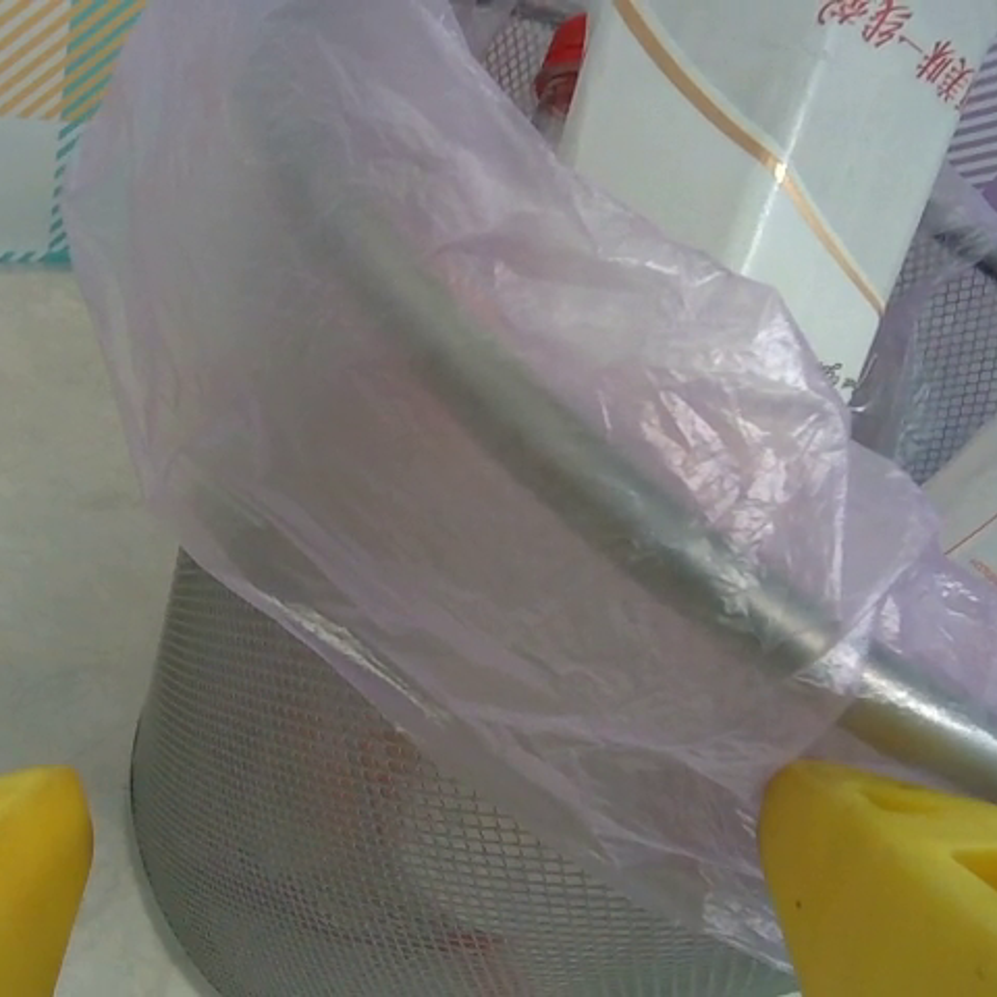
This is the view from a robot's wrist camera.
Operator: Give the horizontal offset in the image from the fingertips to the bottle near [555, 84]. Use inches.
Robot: Right: 1.5 in.
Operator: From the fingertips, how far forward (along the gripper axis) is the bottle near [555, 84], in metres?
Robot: 0.175 m.
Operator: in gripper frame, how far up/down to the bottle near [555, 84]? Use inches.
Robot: Up: 3.1 in.
